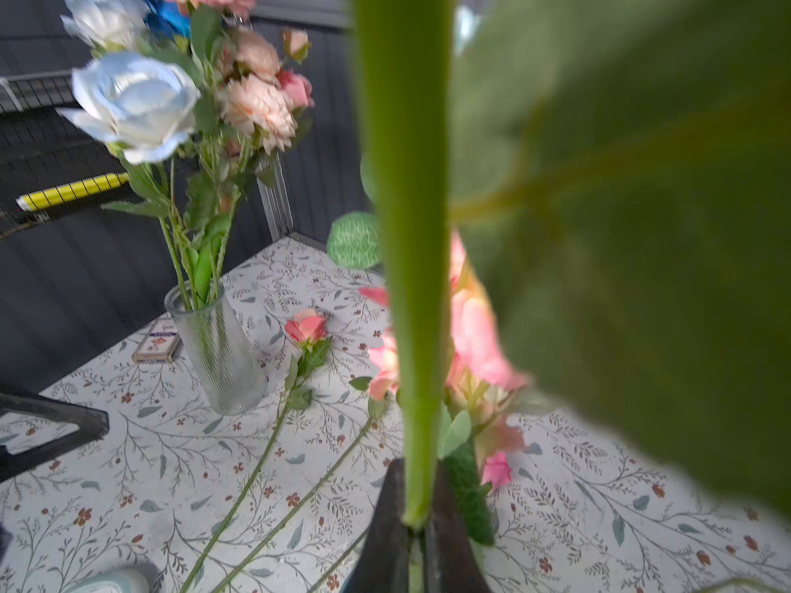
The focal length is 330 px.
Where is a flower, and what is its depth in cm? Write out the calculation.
Location: (137, 95)
Edges: (104, 142), (159, 61)
Size in pixels = √((159 - 104)² + (142 - 61)²) = 98 px
Physical size ≈ 7.2 cm
Distance from the camera = focal length · physical size / size in pixels = 330 · 7.2 / 98 = 24.2 cm
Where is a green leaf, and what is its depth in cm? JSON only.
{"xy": [354, 235], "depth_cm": 18.3}
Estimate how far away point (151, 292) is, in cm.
69.2
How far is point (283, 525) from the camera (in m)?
0.419
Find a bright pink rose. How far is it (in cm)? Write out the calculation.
Location: (305, 330)
Edges: (284, 328), (324, 324)
Size in pixels = √((324 - 284)² + (328 - 324)²) = 40 px
Physical size ≈ 6.8 cm
Distance from the camera = focal length · physical size / size in pixels = 330 · 6.8 / 40 = 56.1 cm
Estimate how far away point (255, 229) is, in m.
0.872
